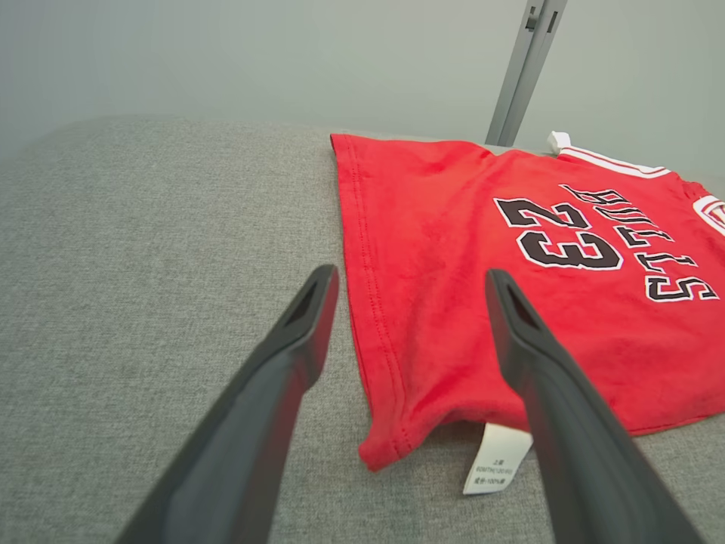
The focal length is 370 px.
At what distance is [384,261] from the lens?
24.1 cm

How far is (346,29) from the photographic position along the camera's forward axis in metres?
0.580

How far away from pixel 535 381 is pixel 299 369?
0.164ft

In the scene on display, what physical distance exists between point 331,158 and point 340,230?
11.3 cm

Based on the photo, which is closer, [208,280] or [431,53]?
[208,280]

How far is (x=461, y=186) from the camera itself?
323 millimetres

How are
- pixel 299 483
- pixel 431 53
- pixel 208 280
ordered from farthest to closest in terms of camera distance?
1. pixel 431 53
2. pixel 208 280
3. pixel 299 483

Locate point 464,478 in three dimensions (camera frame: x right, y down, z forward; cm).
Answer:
(4.4, 9.1, 16.1)

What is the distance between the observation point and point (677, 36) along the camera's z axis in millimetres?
590

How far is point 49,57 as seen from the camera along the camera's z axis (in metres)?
0.571

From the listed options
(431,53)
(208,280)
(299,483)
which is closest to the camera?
(299,483)

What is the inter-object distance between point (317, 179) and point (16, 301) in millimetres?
202

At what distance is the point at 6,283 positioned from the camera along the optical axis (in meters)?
0.213

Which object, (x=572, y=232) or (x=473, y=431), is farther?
(x=572, y=232)

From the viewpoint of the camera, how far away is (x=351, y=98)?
658mm

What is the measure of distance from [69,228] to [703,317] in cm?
42.0

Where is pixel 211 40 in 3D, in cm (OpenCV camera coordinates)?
(-23.1, -35.5, 57.4)

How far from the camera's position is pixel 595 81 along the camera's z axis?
0.654 meters

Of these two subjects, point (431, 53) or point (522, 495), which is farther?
point (431, 53)

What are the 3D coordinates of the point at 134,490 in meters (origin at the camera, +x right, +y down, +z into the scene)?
(-0.088, 0.084, 0.150)

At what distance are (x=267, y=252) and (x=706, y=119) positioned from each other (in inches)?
37.17

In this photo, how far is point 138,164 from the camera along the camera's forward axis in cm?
31.1

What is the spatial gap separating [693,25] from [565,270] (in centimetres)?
70.9
